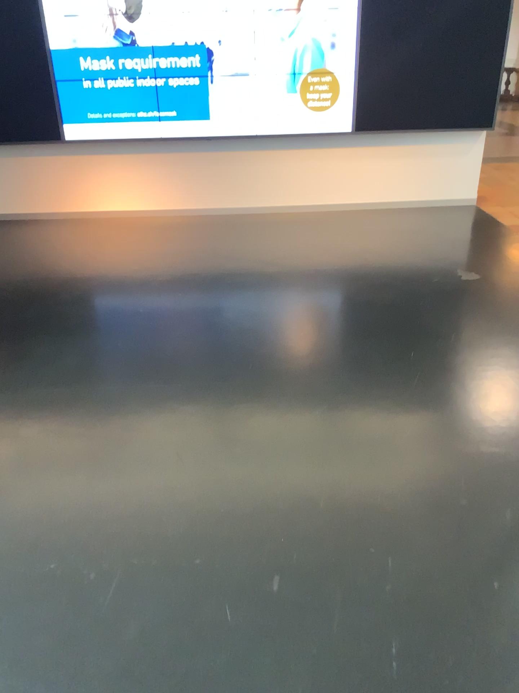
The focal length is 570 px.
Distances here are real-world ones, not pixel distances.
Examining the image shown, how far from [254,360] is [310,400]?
1.92ft

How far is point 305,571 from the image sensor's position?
2201 mm

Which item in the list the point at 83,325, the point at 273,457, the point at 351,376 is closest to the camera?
the point at 273,457

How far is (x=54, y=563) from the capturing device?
2248mm

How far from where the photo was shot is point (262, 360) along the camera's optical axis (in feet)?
12.2

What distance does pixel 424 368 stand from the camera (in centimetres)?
359

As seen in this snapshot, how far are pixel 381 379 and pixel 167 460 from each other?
1416mm

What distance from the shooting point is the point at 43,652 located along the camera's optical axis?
75.7 inches

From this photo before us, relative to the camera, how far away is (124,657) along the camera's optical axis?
6.22 feet

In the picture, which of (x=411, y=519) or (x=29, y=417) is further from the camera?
(x=29, y=417)

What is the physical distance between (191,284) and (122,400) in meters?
1.84

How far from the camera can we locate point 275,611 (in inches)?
80.6

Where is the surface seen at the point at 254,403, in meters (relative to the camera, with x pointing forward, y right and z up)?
(3.27, -0.02, -0.37)

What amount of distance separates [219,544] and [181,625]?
381mm

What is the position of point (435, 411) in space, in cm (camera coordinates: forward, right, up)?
(317, 98, -40)

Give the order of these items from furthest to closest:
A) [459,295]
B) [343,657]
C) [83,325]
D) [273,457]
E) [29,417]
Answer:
1. [459,295]
2. [83,325]
3. [29,417]
4. [273,457]
5. [343,657]

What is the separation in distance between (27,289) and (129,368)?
179 centimetres

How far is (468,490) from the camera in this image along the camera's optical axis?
2.59 m

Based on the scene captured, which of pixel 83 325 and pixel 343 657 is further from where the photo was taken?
pixel 83 325

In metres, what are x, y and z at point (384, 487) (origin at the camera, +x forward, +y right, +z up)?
(2.62, 0.57, -0.68)

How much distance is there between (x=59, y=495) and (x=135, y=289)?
2497mm

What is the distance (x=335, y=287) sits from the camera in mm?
4797

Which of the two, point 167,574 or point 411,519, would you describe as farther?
point 411,519
